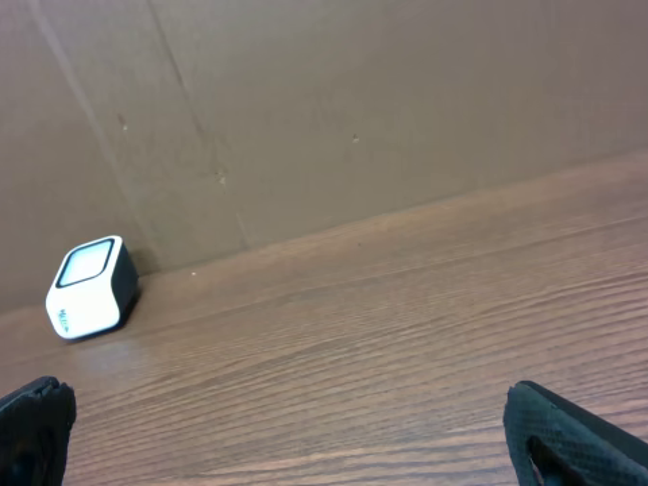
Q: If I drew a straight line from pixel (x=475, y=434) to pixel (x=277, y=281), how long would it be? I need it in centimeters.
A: 31
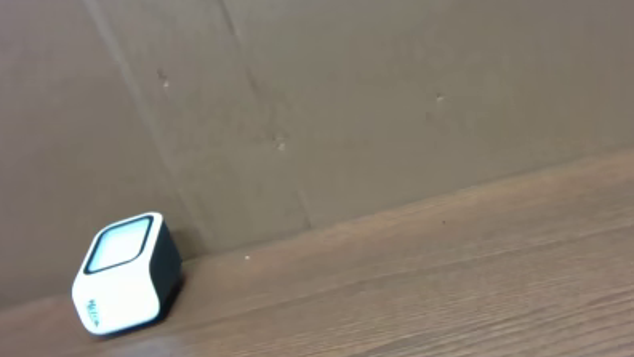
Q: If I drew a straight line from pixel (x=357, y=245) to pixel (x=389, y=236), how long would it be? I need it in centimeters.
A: 4
